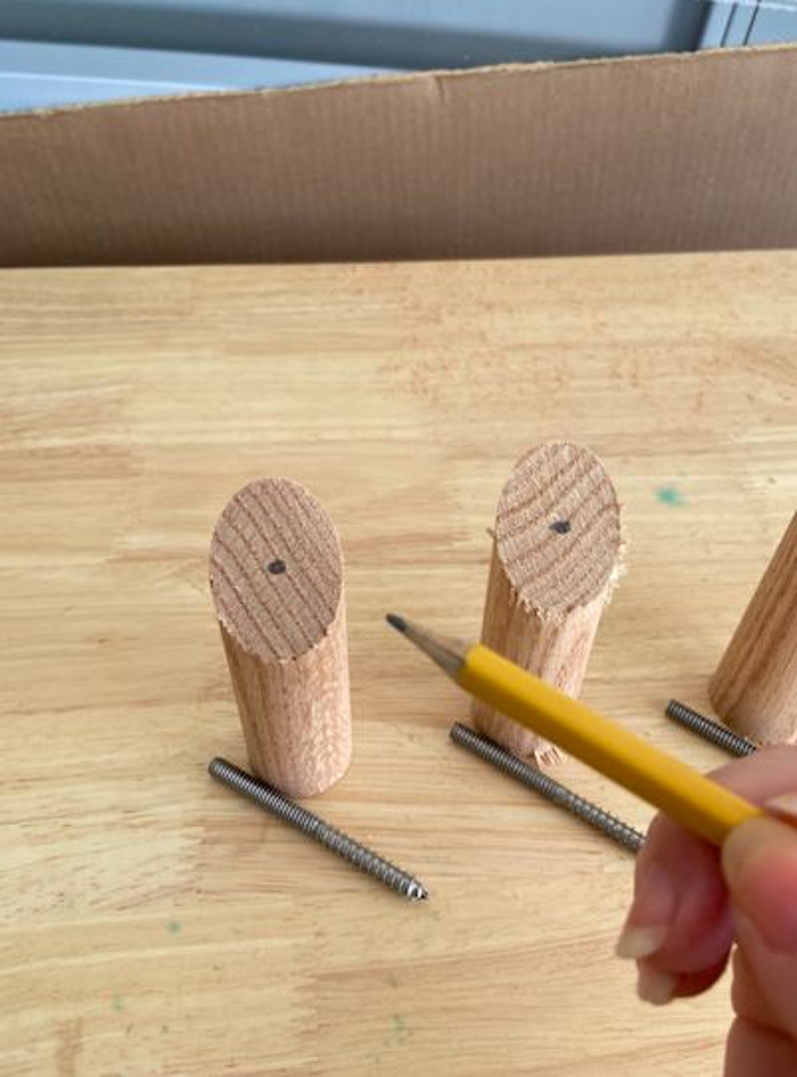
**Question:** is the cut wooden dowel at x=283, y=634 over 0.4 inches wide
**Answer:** yep

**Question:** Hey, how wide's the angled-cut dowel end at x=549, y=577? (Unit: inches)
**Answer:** 0.9 inches

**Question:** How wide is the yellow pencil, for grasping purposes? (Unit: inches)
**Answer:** 0.3 inches

